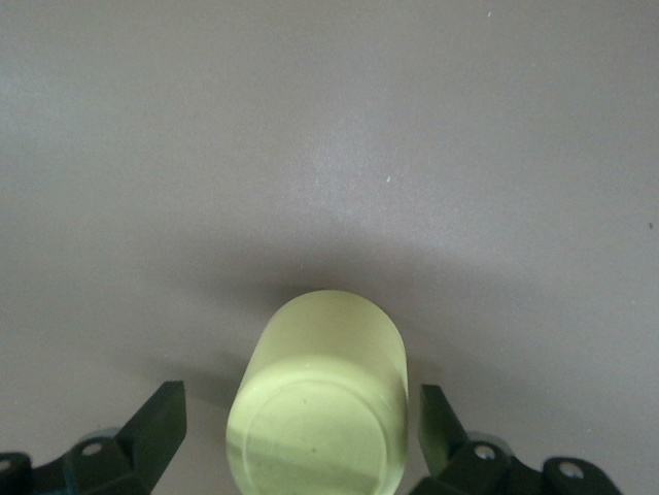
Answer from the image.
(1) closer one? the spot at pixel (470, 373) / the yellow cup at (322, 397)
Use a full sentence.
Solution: Comparing the spot at pixel (470, 373) and the yellow cup at (322, 397), the smaller distance from the camera belongs to the yellow cup at (322, 397).
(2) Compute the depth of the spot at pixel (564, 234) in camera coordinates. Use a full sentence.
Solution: The picture puts the spot at pixel (564, 234) at a depth of 19.1 cm.
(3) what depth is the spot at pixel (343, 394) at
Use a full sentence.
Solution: Relative to the camera, the spot at pixel (343, 394) sits at a depth of 11.5 cm.
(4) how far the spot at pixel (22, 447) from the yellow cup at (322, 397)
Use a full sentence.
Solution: The distance separating the spot at pixel (22, 447) and the yellow cup at (322, 397) is roughly 19.9 cm.
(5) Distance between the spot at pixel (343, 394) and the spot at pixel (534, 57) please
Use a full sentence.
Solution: The Euclidean distance from the spot at pixel (343, 394) to the spot at pixel (534, 57) measures 18.1 cm.
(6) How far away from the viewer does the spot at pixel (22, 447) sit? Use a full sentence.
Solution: As far as I can tell, the spot at pixel (22, 447) is 21.1 cm from the camera.
